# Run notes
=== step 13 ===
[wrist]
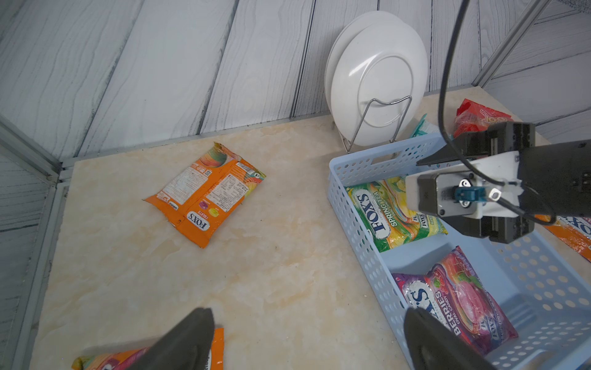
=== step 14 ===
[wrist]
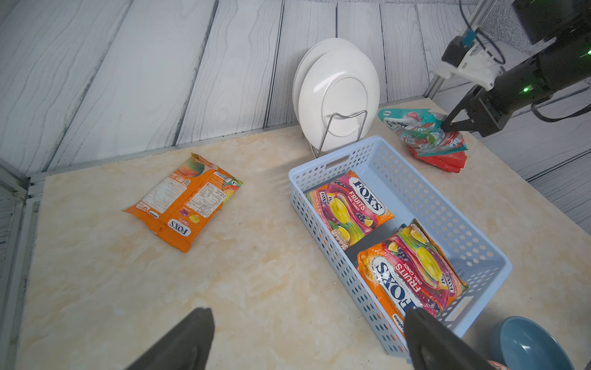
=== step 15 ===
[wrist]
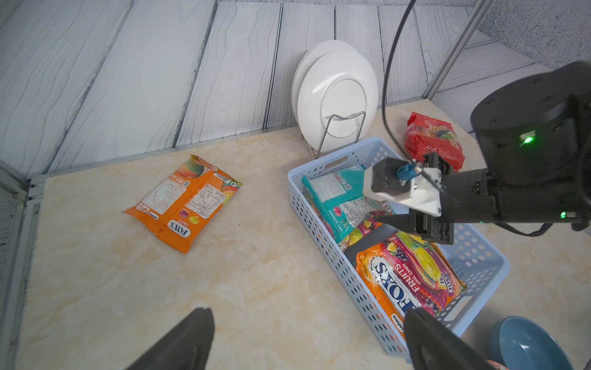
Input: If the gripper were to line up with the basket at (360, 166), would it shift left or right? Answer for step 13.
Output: right
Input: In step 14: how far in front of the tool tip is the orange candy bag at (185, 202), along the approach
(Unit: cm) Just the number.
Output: 27.4
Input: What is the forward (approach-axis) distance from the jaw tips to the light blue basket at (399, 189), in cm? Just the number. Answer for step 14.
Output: 36.9
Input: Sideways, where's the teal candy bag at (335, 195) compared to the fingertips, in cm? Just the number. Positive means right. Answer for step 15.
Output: 6.2
